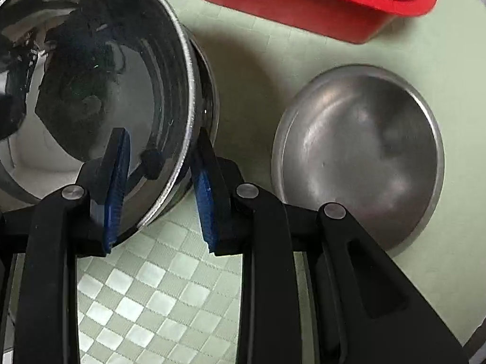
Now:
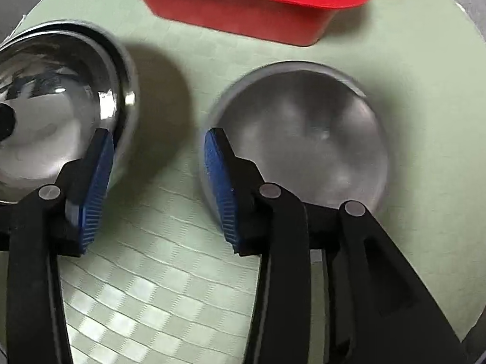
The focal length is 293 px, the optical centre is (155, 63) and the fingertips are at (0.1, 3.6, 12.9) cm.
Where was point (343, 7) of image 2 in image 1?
[407, 14]
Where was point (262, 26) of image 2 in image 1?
[319, 21]
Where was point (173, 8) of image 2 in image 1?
out of view
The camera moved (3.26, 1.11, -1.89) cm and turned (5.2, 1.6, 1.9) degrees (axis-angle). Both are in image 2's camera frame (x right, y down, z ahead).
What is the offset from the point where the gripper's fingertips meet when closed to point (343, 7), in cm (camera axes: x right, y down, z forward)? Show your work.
Match in image 1: (407, 14)
Lens distortion: too large to triangulate
Depth ≈ 15.1 cm
Right of the camera ≈ 11.6 cm
Down from the camera ≈ -3.5 cm
Offset = (right, down, depth) − fingertips = (11.6, -3.5, 15.1) − (0.1, 3.6, 12.9) = (11.5, -7.1, 2.2) cm
Between the fingers? no
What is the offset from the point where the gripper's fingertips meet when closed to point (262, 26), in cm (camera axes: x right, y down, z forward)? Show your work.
Match in image 1: (319, 21)
Lens distortion: too large to triangulate
Depth ≈ 22.0 cm
Right of the camera ≈ 8.5 cm
Down from the camera ≈ -3.0 cm
Offset = (right, down, depth) − fingertips = (8.5, -3.0, 22.0) − (0.1, 3.6, 12.9) = (8.4, -6.6, 9.1) cm
Between the fingers? no
